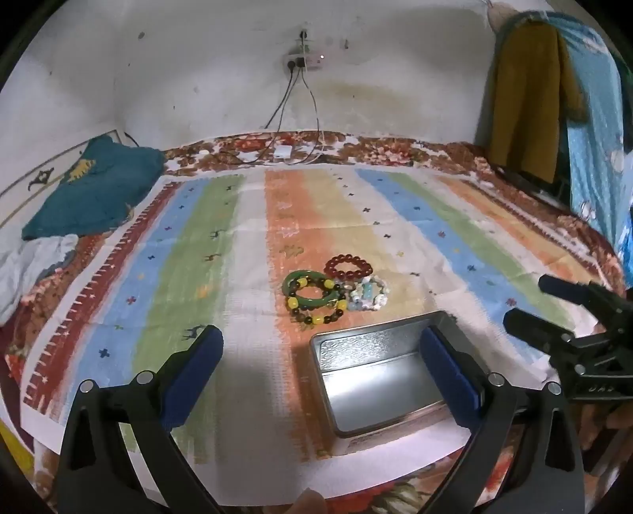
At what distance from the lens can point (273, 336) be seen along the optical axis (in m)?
0.272

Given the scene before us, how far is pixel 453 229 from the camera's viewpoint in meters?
0.524

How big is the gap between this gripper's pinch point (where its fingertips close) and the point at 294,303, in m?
0.172

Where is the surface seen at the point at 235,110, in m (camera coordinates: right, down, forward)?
(-0.395, -0.704, 0.923)

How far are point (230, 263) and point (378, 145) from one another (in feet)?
3.136

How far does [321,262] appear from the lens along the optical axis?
39.7cm

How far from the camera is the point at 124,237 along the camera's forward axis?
0.429m

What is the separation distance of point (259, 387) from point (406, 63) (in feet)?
4.608

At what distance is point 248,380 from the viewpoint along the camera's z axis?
0.221 metres

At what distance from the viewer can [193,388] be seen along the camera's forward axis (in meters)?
0.074

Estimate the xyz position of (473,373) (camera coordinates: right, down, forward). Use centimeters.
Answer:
(5.4, 4.0, 6.7)

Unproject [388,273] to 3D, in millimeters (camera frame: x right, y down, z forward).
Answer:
(109, 20, 383)

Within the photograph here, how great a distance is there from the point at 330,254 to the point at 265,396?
0.266 m

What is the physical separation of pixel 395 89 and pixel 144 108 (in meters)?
1.270

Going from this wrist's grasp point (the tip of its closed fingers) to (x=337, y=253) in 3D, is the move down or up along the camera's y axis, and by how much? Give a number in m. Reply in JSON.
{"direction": "up", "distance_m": 0.049}

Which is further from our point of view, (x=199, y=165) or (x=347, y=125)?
(x=347, y=125)

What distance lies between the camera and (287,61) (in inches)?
32.13

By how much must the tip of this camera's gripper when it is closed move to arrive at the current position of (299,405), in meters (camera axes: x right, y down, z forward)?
(-0.021, 0.104, 0.075)

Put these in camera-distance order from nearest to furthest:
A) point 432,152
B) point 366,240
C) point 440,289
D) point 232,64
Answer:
point 440,289, point 366,240, point 232,64, point 432,152

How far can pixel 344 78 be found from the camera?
2.981 feet

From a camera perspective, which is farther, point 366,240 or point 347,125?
point 347,125

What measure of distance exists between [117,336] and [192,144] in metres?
1.037

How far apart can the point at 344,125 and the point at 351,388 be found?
1.169m

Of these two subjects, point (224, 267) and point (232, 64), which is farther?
point (232, 64)

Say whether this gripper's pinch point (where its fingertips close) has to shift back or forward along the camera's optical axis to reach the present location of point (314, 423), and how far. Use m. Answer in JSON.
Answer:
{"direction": "forward", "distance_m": 0.060}

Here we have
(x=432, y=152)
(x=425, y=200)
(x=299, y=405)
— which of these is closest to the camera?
(x=299, y=405)

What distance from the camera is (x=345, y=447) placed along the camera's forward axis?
0.145 meters
